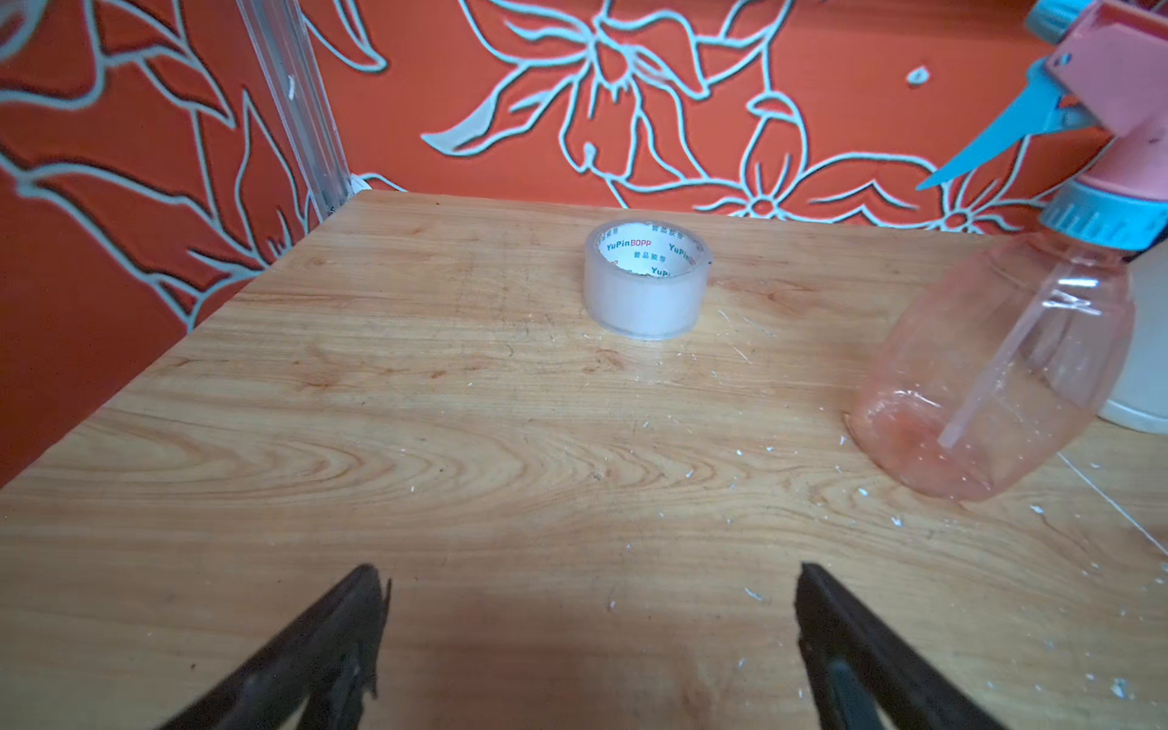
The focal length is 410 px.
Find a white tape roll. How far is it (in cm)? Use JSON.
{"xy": [646, 262], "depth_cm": 34.5}
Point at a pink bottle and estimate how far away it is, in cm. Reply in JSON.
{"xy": [995, 368], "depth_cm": 17.5}
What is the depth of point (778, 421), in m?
0.242
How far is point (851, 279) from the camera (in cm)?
36.6
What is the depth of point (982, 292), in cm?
18.0
